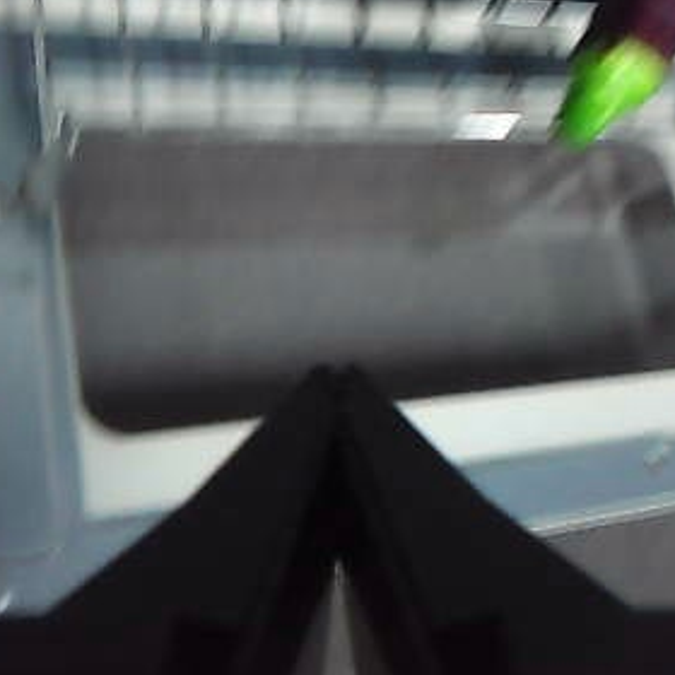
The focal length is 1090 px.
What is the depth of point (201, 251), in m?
0.359
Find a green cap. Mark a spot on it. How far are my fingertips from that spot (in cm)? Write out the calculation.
Where the fingertips would meet: pixel (343, 445), depth ≈ 12.3 cm
Green cap: pixel (613, 78), depth ≈ 32.1 cm
Ahead = object depth - fingertip depth = 32.1 - 12.3 = 19.8 cm
Right of the fingertips ≈ 8.1 cm
Down from the fingertips ≈ -6.0 cm
Distance = sqrt(ahead^2 + right^2 + down^2) = sqrt(19.8^2 + 8.1^2 + (-6.0)^2) = 22.2 cm
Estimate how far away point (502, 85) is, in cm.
38.7
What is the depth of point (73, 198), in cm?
34.7
